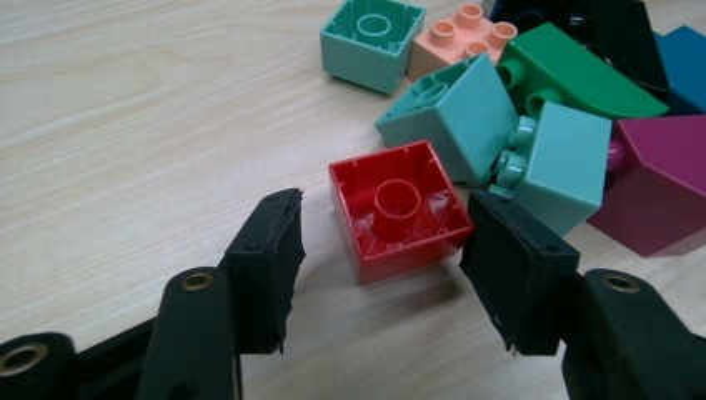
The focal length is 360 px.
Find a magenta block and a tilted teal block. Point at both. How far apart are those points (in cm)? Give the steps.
Magenta block: at (658, 192), depth ~ 9.7 cm
Tilted teal block: at (453, 114), depth ~ 10.9 cm
Gap across the image ~ 5.8 cm
Depth gap = 10.9 - 9.7 = 1.2 cm
Straight-line distance = sqrt(gap across the image**2 + depth gap**2) = sqrt(5.8**2 + 1.2**2) = 5.9 cm
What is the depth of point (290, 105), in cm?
14.8
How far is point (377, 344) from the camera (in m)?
0.102
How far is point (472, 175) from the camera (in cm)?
11.5
